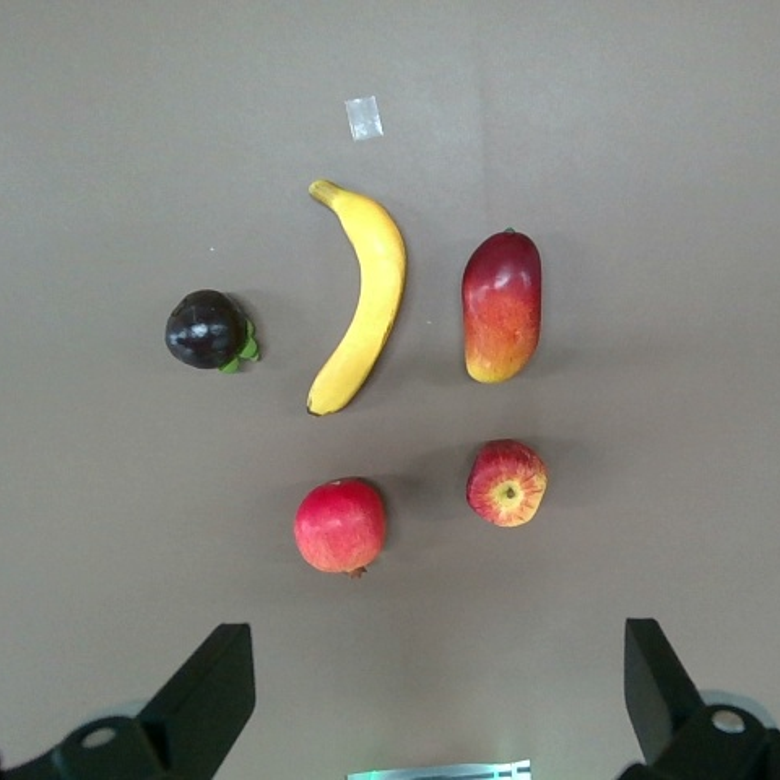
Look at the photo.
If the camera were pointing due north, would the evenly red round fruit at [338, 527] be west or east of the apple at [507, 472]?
west

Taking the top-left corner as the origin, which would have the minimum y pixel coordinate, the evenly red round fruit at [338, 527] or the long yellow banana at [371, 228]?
the long yellow banana

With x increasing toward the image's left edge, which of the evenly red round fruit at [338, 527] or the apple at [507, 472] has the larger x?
the evenly red round fruit

